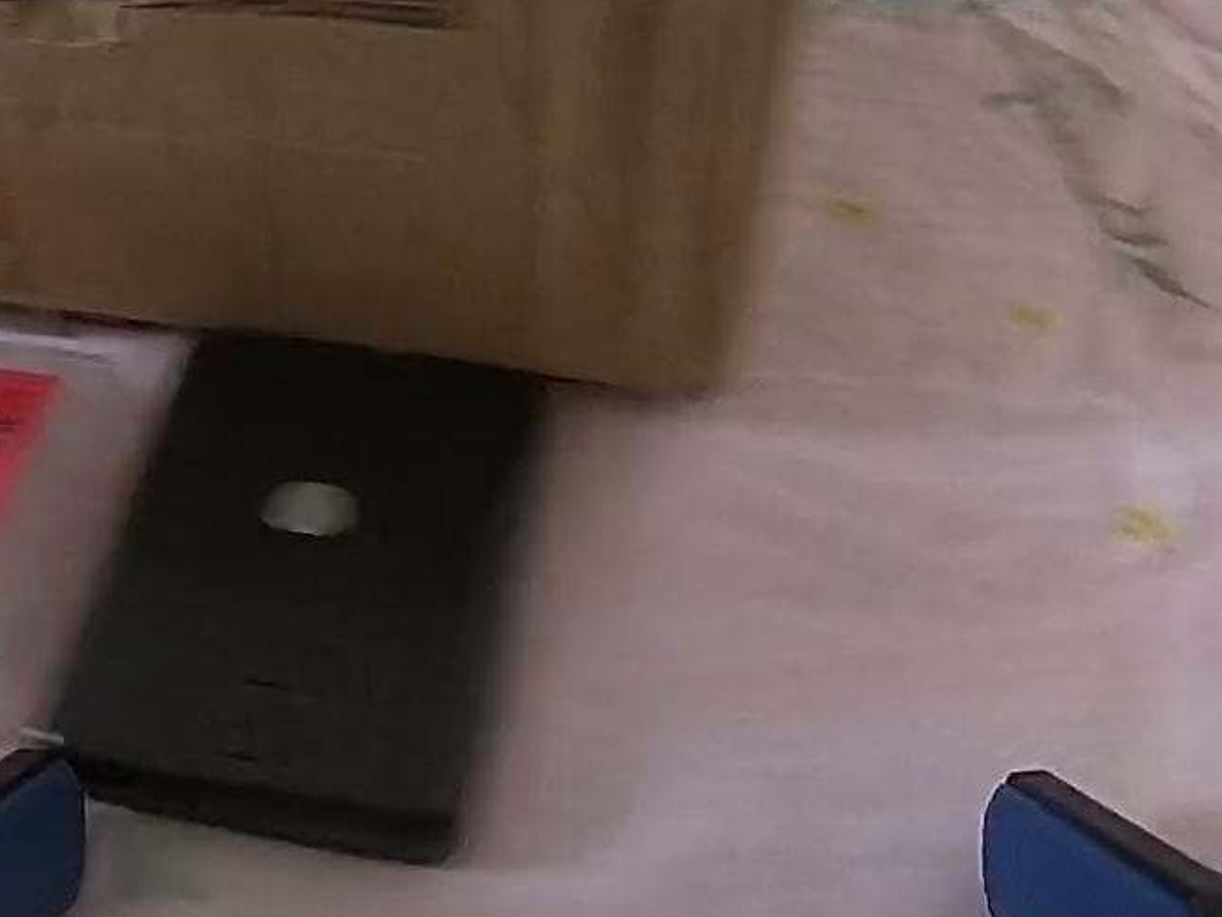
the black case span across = 0.048 m
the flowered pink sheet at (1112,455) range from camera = 0.188 m
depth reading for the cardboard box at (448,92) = 0.151 m
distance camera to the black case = 0.155 m
